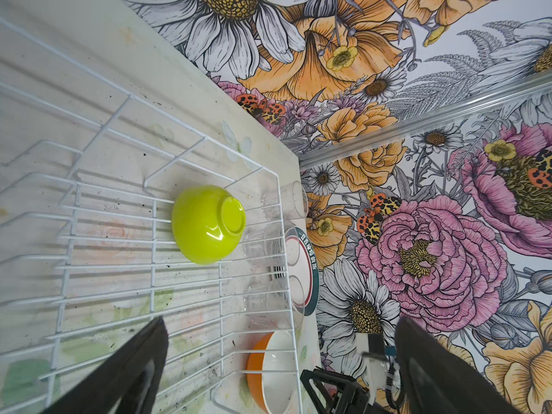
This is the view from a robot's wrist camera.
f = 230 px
Should the operator aim the camera further right or left to frame the dish rack near (96, 201) in the middle? -> left
Suppose two grippers wait at opposite side edges of the image. Which one, left or right, has the longer reach to the dish rack near (96, 201)? -> right
